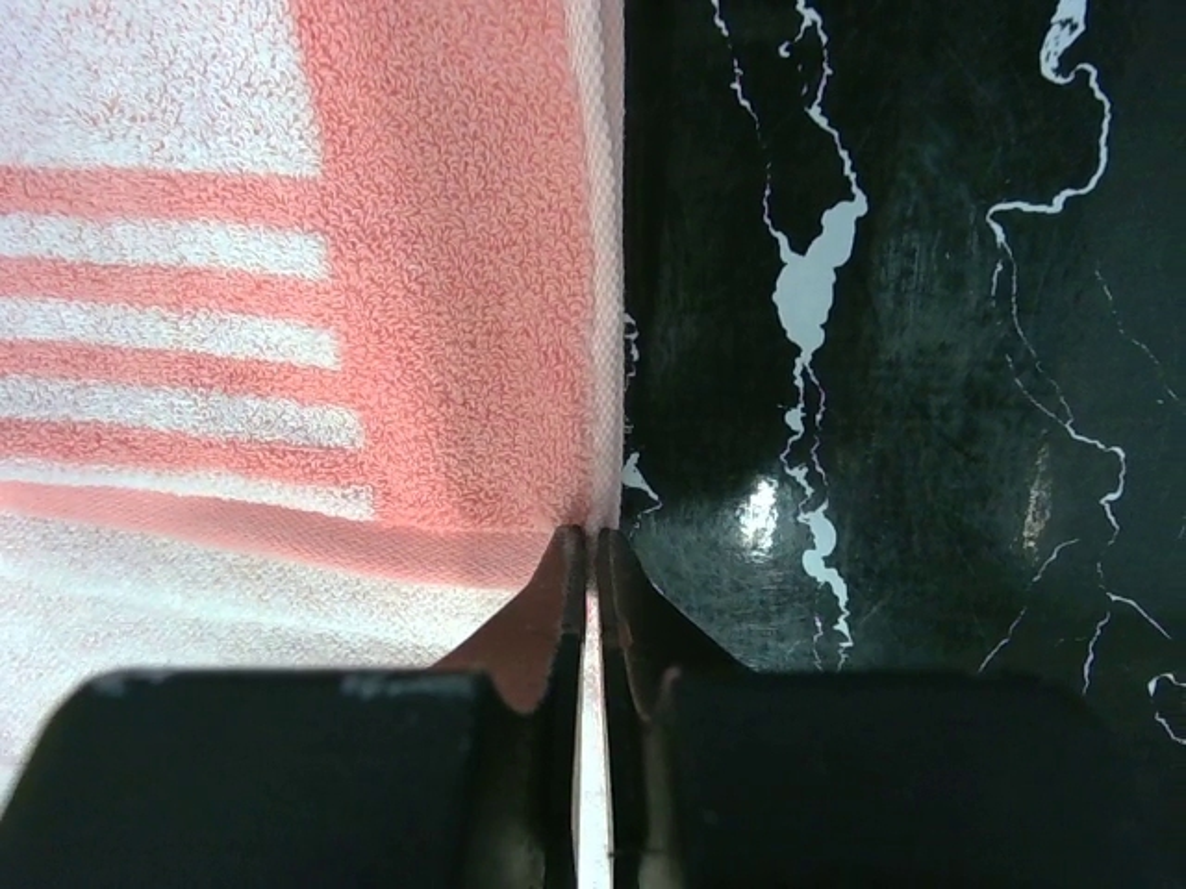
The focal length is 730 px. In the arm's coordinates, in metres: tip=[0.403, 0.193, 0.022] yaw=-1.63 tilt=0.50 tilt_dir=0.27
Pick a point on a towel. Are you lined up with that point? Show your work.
Towel: pixel (310, 254)
Spot straight below the gripper: (600, 523)
Offset right in the picture ≈ -0.055 m
Offset up in the picture ≈ 0.057 m
Picture right, in the arm's axes = (cos(yaw), sin(yaw)) = (cos(-1.63), sin(-1.63)) = (-0.059, -0.998)
Picture up, in the arm's axes = (-sin(yaw), cos(yaw)) = (0.998, -0.059)
Move = offset right × picture right + offset up × picture up = -0.055 × (-0.059, -0.998) + 0.057 × (0.998, -0.059) = (0.060, 0.052) m
New position = tip + move = (0.403, 0.193) + (0.060, 0.052) = (0.463, 0.245) m
Length of the move = √(0.060² + 0.052²) = 0.079 m
Lined up (within 0.02 m)? 0.079 ≥ 0.02, so no
